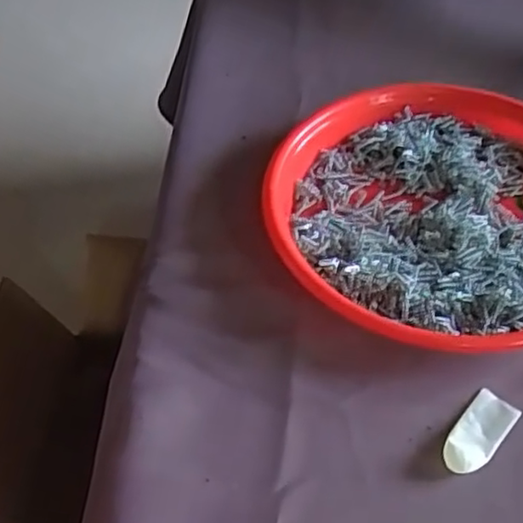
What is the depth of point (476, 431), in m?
0.370
